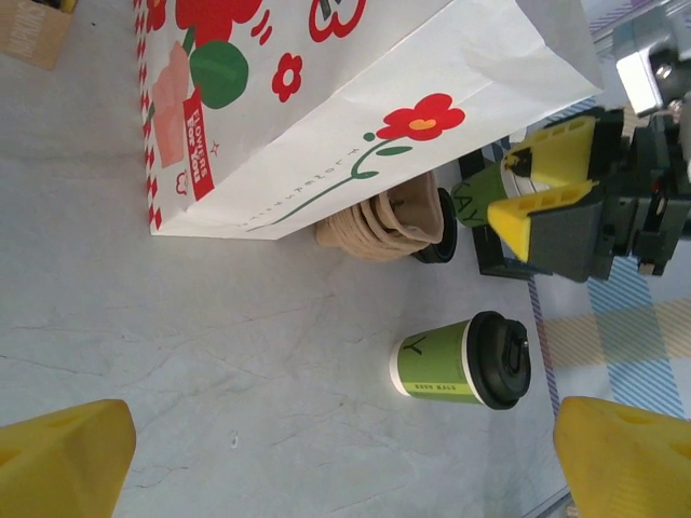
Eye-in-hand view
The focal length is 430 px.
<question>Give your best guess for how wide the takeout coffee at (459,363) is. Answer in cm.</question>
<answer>7.7 centimeters</answer>
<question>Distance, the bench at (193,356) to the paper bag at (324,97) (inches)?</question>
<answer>8.4 inches</answer>
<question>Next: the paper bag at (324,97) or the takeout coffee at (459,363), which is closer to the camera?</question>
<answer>the paper bag</answer>
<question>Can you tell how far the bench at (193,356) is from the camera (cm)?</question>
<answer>30.4 centimeters</answer>
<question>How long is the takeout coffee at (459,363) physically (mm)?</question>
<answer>129 millimeters</answer>
